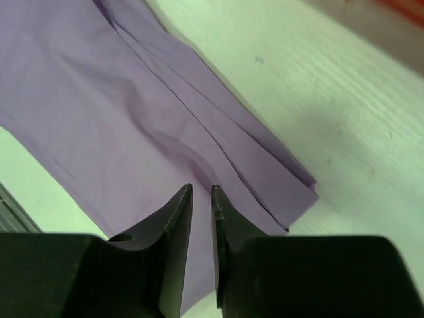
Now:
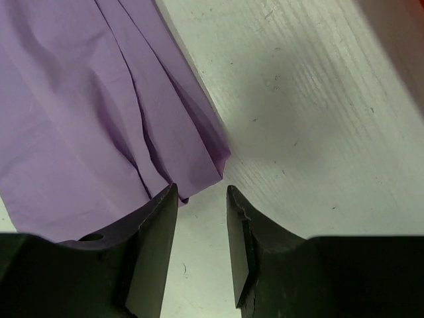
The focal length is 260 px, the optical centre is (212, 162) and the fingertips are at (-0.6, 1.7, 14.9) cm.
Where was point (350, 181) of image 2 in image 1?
out of view
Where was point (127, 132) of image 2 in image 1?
[221, 183]
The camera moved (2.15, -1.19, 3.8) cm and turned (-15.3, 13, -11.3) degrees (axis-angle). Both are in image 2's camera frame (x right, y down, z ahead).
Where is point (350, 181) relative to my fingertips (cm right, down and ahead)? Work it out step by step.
Match in image 1: out of view, so can't triangulate
Depth ~ 16.9 cm
Right of the camera = (x - centre x) * depth / focal length = (350 - 212) * 16.9 / 260 = 9.0 cm
Down from the camera = (y - centre y) * depth / focal length = (181 - 162) * 16.9 / 260 = 1.2 cm
Offset = (right, down, depth) - fingertips = (9.0, 1.2, 16.9) - (-0.6, 1.7, 14.9) = (9.6, -0.5, 2.0) cm
Would the fingertips close on that exact spot? no
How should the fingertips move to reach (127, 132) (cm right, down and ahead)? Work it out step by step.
Match in image 1: (221, 183)
Lens distortion: small
With the camera's turn undone = (221, 183) rotated by (15.3, -13, 11.3) degrees = (164, 108)
Shift in x = 164 - 127 = 37 px
Pixels from centre = 164 - 212 = -48 px
Depth = (focal length * move right - pixels from centre * move ahead) / shift = (260 * 2.15 - (-48) * 3.8) / 37 = (559 - (-182.4)) / 37 = 741.4 / 37 = 20.0 cm
Right of the camera = (x - centre x) * depth / focal length = (127 - 212) * 20.0 / 260 = -6.5 cm
Down from the camera = (y - centre y) * depth / focal length = (132 - 162) * 20.0 / 260 = -2.3 cm
Offset = (right, down, depth) - fingertips = (-6.5, -2.3, 20.0) - (-0.6, 1.7, 14.9) = (-5.9, -4.0, 5.1) cm
Would the fingertips close on that exact spot? no
